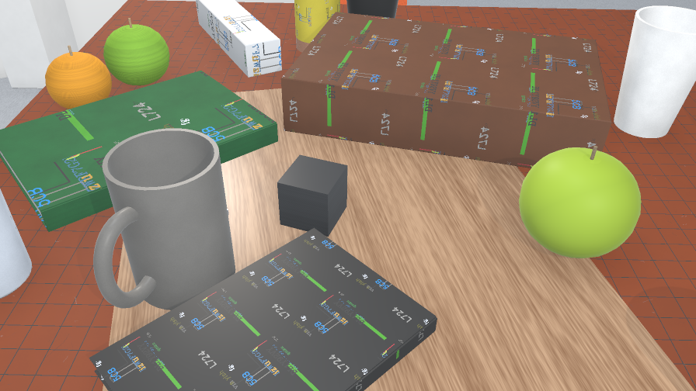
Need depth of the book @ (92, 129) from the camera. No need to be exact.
About 0.54 m.
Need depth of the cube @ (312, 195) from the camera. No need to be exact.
About 0.44 m.
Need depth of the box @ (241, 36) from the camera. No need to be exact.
About 0.67 m.
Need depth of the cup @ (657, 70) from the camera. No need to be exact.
About 0.54 m.
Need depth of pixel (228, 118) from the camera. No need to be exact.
About 0.56 m.
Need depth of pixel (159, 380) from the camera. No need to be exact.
About 0.33 m.
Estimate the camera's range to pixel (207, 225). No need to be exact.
About 0.37 m.
